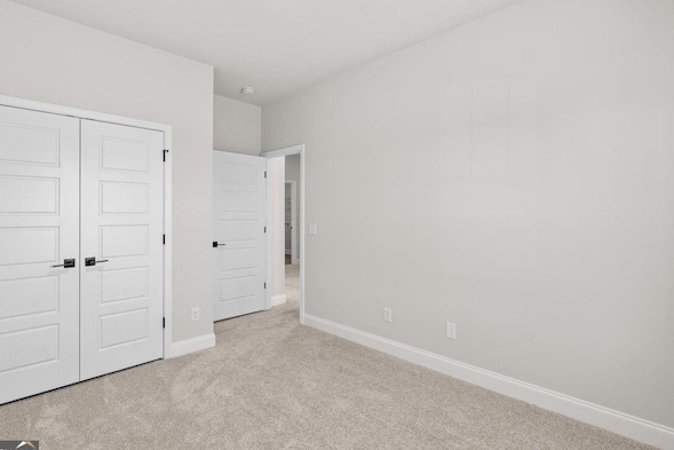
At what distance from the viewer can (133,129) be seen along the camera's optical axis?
3034mm

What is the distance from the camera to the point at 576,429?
2208 mm

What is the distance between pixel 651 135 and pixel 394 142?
6.05 feet

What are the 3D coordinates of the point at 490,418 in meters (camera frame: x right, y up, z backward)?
(1.01, -1.27, -2.32)

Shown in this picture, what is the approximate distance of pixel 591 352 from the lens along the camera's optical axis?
228 centimetres

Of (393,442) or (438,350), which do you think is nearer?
(393,442)

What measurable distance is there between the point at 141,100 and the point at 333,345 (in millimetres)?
2984

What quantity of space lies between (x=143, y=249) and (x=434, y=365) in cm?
278

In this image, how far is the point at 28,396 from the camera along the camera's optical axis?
2534 mm

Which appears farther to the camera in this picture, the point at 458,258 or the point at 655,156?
the point at 458,258

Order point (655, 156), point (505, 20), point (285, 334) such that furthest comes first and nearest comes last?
point (285, 334) → point (505, 20) → point (655, 156)

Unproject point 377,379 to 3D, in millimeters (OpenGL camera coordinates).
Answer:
(326, -1262, -2872)

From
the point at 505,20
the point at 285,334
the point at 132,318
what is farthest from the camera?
the point at 285,334

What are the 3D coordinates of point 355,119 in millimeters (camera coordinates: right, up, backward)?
(193, 1120, -3692)

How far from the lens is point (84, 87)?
2.79 metres

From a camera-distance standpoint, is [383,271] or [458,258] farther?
[383,271]

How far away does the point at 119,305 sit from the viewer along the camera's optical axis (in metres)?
2.99

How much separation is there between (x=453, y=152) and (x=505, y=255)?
3.03 ft

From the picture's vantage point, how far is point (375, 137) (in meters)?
3.51

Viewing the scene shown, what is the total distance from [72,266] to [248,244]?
215 cm

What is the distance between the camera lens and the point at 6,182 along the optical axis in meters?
2.42

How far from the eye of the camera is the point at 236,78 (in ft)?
12.8

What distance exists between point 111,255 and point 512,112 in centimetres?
341
